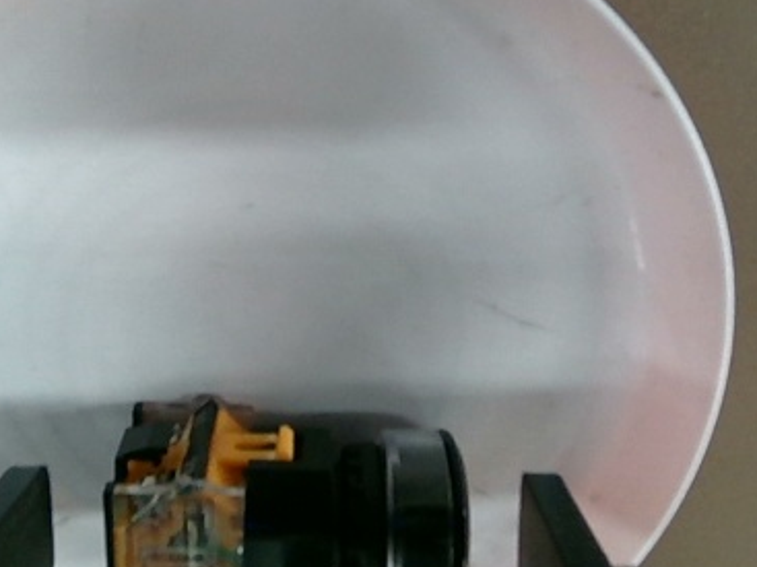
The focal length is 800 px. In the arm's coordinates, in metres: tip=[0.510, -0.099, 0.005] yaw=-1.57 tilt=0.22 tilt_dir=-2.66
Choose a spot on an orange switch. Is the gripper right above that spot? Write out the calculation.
Orange switch: pixel (277, 541)
Where the gripper would land: (292, 491)
Gap right in the image ~ -0.003 m
Gap up in the image ~ 0.004 m
Image right, in the arm's axes = (cos(yaw), sin(yaw)) = (cos(-1.57), sin(-1.57)) = (0.001, -1.000)
Image up, in the arm's axes = (-sin(yaw), cos(yaw)) = (1.000, 0.001)
Move = gap right * image right + gap up * image up = -0.003 * (0.001, -1.000) + 0.004 * (1.000, 0.001) = (0.004, 0.003) m
Target = tip + move = (0.510, -0.099) + (0.004, 0.003) = (0.514, -0.096) m
Length of the move = sqrt(0.004**2 + 0.003**2) = 0.005 m
Lined up (within 0.02 m)? 0.005 < 0.02, so yes
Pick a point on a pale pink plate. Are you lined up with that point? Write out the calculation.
Pale pink plate: pixel (219, 116)
Where the gripper would land: (292, 491)
Gap right in the image ~ -0.011 m
Gap up in the image ~ 0.077 m
Image right, in the arm's axes = (cos(yaw), sin(yaw)) = (cos(-1.57), sin(-1.57)) = (0.001, -1.000)
Image up, in the arm's axes = (-sin(yaw), cos(yaw)) = (1.000, 0.001)
Move = gap right * image right + gap up * image up = -0.011 * (0.001, -1.000) + 0.077 * (1.000, 0.001) = (0.077, 0.011) m
Target = tip + move = (0.510, -0.099) + (0.077, 0.011) = (0.587, -0.088) m
Length of the move = sqrt(0.077**2 + 0.011**2) = 0.078 m
Lined up (within 0.02 m)? 0.078 >= 0.02, so no
